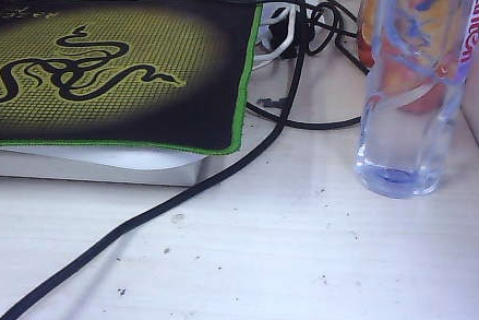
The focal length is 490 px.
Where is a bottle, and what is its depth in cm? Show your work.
Location: (423, 55)
Edge pixels: (374, 42), (470, 62)
Apparent size = √((470 − 374)² + (62 − 42)²) = 98 px
Physical size ≈ 5.4 cm
Depth = focal length × physical size ÷ apparent size = 490 × 5.4 ÷ 98 = 27.0 cm
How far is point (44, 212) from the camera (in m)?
0.34
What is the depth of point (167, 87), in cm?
32.9
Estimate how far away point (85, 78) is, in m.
0.35
